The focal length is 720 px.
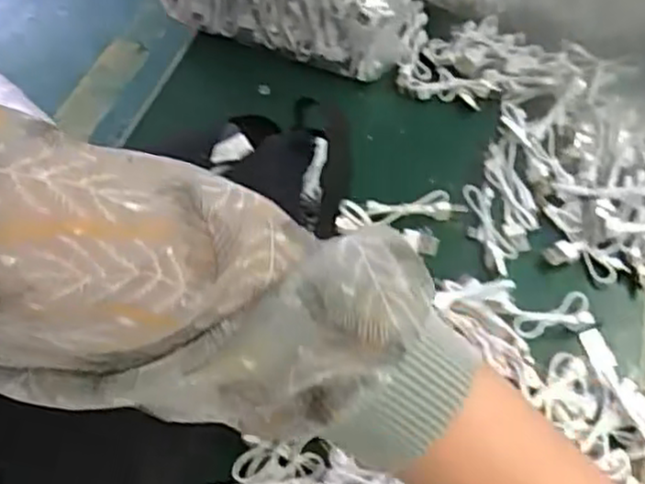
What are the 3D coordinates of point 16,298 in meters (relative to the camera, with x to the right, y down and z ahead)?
(-0.095, 0.017, 0.228)

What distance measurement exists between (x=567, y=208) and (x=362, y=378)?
29.1 cm

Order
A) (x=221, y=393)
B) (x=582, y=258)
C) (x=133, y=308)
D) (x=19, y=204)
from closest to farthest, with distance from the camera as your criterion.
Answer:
1. (x=19, y=204)
2. (x=133, y=308)
3. (x=221, y=393)
4. (x=582, y=258)

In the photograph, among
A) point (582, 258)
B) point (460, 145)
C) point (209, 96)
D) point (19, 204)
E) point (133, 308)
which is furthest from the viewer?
point (209, 96)

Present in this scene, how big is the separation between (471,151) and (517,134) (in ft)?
0.123

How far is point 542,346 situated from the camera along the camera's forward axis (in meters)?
0.457

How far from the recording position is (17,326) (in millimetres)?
244

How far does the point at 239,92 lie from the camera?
58.9 cm

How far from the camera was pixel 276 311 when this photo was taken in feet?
0.869

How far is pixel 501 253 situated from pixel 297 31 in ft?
0.789

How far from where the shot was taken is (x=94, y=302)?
239 mm

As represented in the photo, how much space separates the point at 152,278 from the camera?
0.248 metres

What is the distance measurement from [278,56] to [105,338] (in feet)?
1.281

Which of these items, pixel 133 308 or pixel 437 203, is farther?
pixel 437 203

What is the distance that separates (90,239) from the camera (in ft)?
0.762

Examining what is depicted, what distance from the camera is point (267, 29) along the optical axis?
22.85 inches

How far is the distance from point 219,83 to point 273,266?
0.359 meters

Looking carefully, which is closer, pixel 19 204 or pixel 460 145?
pixel 19 204

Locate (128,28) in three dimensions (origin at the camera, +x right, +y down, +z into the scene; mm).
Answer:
(-449, -495, 1653)

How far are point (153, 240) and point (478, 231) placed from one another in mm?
304

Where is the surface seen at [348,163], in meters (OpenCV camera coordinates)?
(0.018, -0.056, 0.505)

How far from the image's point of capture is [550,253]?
1.595 feet

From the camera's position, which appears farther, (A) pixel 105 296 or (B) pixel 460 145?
(B) pixel 460 145
